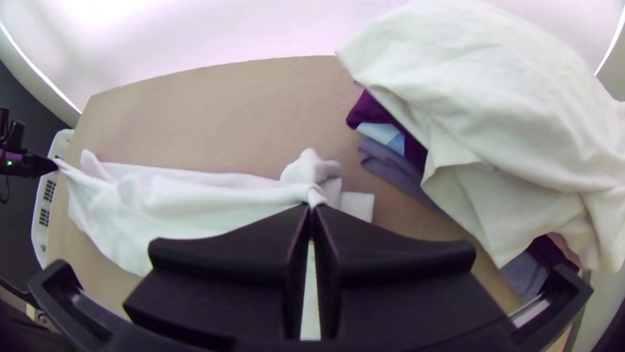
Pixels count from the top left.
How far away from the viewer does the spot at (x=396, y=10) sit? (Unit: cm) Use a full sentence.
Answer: The camera depth at the spot at (x=396, y=10) is 15.1 centimetres.
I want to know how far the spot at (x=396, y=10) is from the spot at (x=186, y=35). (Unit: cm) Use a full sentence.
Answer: In the real scene, the spot at (x=396, y=10) and the spot at (x=186, y=35) are separated by 36.9 centimetres, point to point.
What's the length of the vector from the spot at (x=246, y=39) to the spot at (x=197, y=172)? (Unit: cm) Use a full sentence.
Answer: The 3D distance between the spot at (x=246, y=39) and the spot at (x=197, y=172) comes to 23.8 centimetres.
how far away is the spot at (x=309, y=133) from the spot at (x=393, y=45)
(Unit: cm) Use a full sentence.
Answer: The spot at (x=393, y=45) and the spot at (x=309, y=133) are 13.9 centimetres apart.
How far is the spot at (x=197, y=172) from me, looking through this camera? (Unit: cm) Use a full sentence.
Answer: The spot at (x=197, y=172) has a depth from the camera of 25.5 centimetres.
